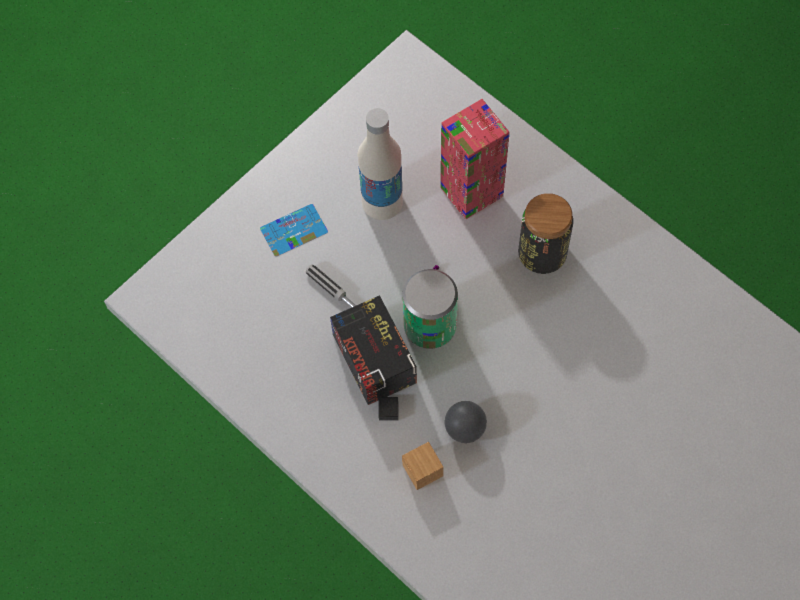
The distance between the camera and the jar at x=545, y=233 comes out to 194 centimetres.
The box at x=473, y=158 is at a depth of 194 centimetres.
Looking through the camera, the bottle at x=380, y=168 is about 196 centimetres away.
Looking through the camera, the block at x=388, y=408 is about 196 centimetres away.
